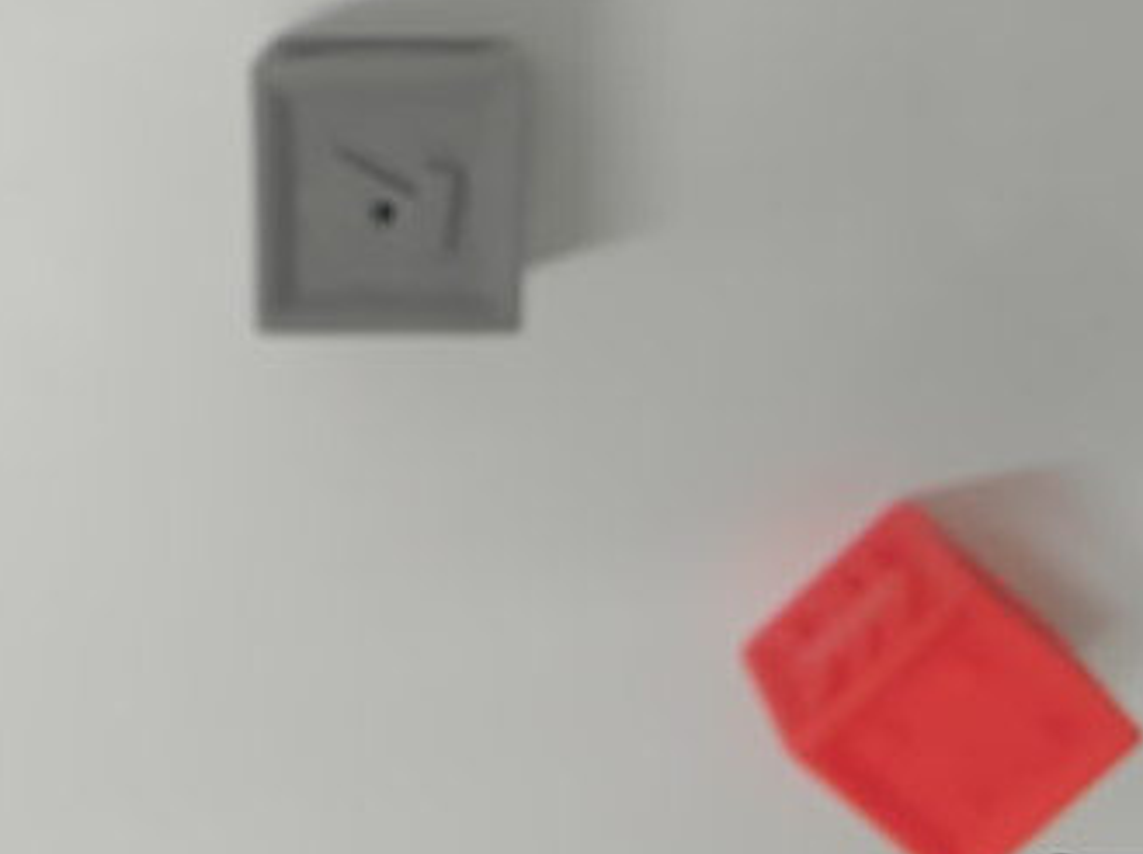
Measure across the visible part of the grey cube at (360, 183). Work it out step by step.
Actual size ≈ 5.2 cm
Endpoints: (258, 183), (519, 183)
Apparent size = 519 − 258 = 261 px
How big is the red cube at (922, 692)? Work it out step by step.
Actual size ≈ 7.3 cm
Endpoints: (815, 579), (1045, 821)
Apparent size = √((1045 − 815)² + (821 − 579)²) = 334 px
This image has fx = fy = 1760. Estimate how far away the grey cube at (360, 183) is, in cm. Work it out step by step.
Depth = focal length × actual size / apparent size = 1760 × 5.2 / 261 = 35.1 cm
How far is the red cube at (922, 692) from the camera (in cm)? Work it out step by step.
Depth = focal length × actual size / apparent size = 1760 × 7.3 / 334 = 38.5 cm
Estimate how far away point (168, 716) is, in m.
0.44
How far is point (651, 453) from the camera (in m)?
0.42
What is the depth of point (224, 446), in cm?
42.0
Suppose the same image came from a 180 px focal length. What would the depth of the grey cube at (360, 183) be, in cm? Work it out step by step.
Depth = focal length × actual size / apparent size = 180 × 5.2 / 261 = 3.6 cm
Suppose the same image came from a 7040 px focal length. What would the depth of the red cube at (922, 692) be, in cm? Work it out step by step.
Depth = focal length × actual size / apparent size = 7040 × 7.3 / 334 = 153.9 cm
